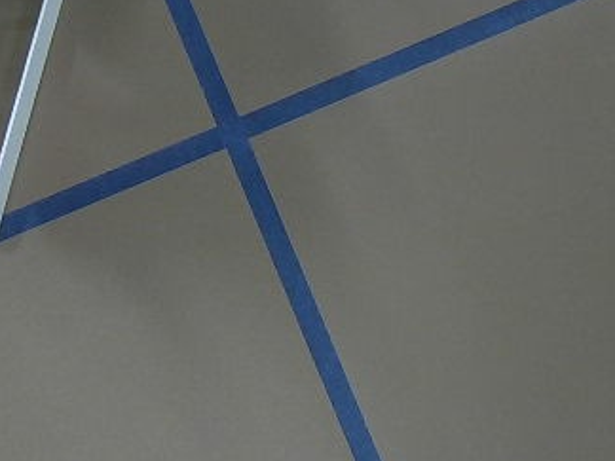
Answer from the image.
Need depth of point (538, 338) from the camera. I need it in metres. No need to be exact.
0.36 m
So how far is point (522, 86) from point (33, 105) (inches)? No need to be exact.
8 in
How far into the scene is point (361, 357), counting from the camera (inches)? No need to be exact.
15 in
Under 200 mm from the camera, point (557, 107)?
No
